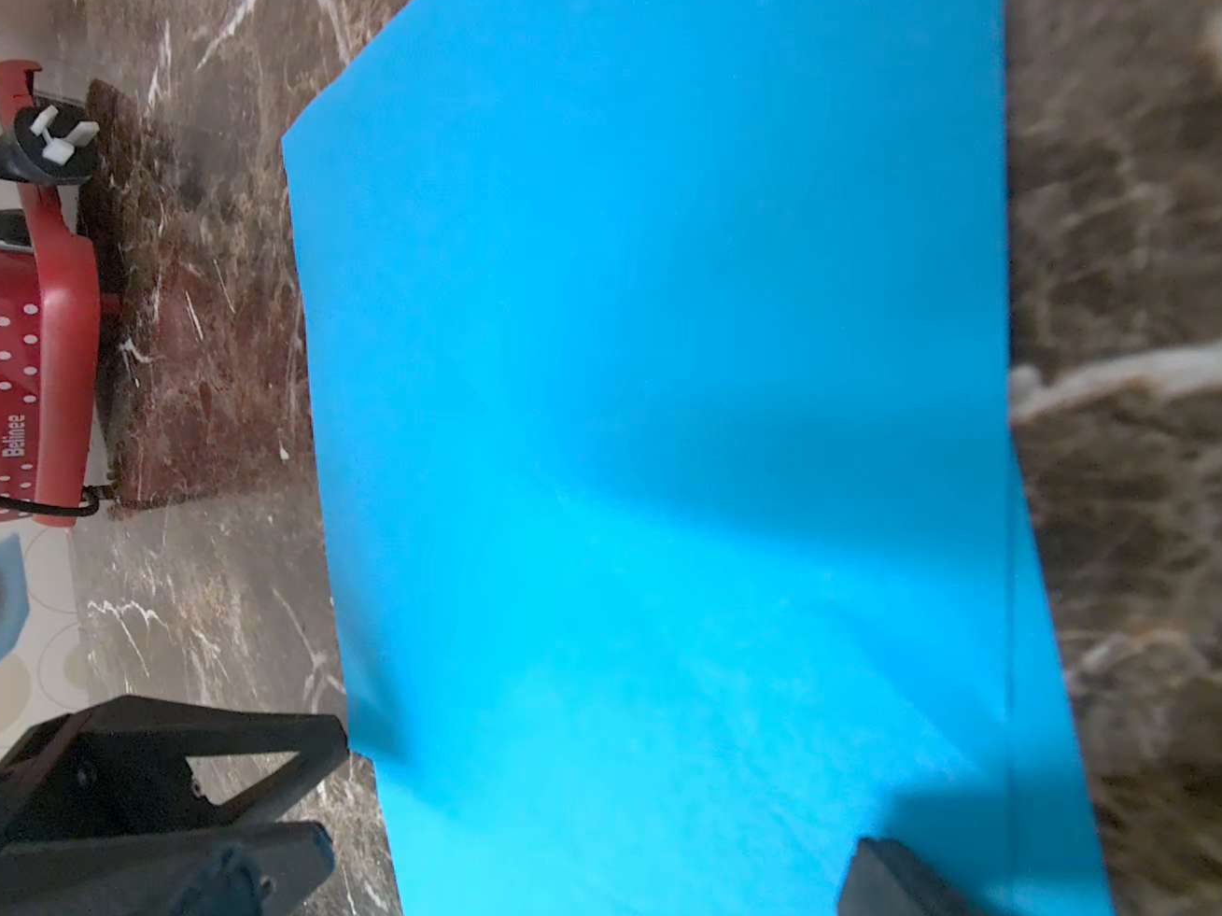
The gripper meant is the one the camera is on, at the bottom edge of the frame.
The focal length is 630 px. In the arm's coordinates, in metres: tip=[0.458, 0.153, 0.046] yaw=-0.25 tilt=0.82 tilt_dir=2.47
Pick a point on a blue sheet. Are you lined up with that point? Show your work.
Blue sheet: pixel (695, 635)
Spot straight below the gripper: (680, 783)
Error right in the image: about 0.002 m
Error up in the image: about 0.028 m
Image right, in the arm's axes = (cos(yaw), sin(yaw)) = (cos(-0.25), sin(-0.25)) = (0.969, -0.247)
Image up, in the arm's axes = (-sin(yaw), cos(yaw)) = (0.247, 0.969)
Move = error right * image right + error up * image up = 0.002 * (0.969, -0.247) + 0.028 * (0.247, 0.969) = (0.009, 0.027) m
Goal = tip + move = (0.458, 0.153) + (0.009, 0.027) = (0.467, 0.180) m
Distance to move = sqrt(0.009^2 + 0.027^2) = 0.028 m
Lined up (within 0.02 m)? 0.028 >= 0.02, so no
